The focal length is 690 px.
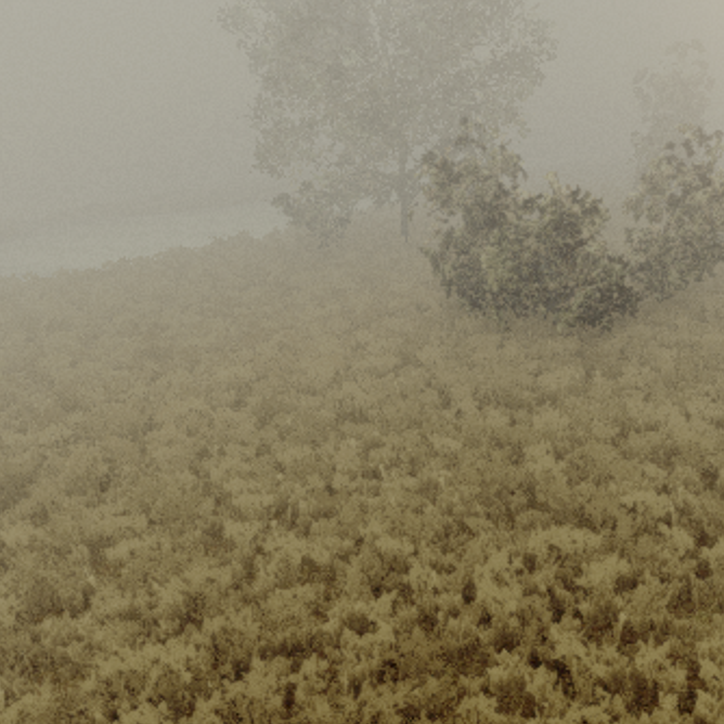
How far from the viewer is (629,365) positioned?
12.8 m

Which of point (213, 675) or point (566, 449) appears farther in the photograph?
point (566, 449)

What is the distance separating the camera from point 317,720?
221 inches

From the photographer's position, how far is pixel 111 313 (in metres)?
23.2

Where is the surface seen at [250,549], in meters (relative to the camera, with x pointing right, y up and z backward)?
(-1.34, -2.38, -8.95)

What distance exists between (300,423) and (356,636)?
5.24 m

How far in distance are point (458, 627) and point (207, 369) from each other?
999 centimetres

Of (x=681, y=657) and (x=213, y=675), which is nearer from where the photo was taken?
(x=681, y=657)

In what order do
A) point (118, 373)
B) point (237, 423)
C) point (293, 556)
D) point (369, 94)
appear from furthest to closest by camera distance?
1. point (369, 94)
2. point (118, 373)
3. point (237, 423)
4. point (293, 556)

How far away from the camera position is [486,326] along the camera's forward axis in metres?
17.0

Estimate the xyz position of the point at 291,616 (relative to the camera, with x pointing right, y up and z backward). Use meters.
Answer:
(-0.69, -2.65, -7.25)

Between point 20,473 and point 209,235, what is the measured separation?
33.5m

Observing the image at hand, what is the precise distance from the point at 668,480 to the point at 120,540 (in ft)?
23.3

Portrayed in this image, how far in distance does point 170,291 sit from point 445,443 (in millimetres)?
16542

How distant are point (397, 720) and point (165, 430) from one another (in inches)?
301

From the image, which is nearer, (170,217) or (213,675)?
(213,675)

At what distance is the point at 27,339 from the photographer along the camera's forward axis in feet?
68.2

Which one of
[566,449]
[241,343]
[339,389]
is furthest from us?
[241,343]

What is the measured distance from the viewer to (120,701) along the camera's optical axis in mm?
6617

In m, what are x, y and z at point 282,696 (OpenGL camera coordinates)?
(-0.64, -2.85, -5.92)

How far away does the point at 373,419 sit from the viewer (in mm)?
12344
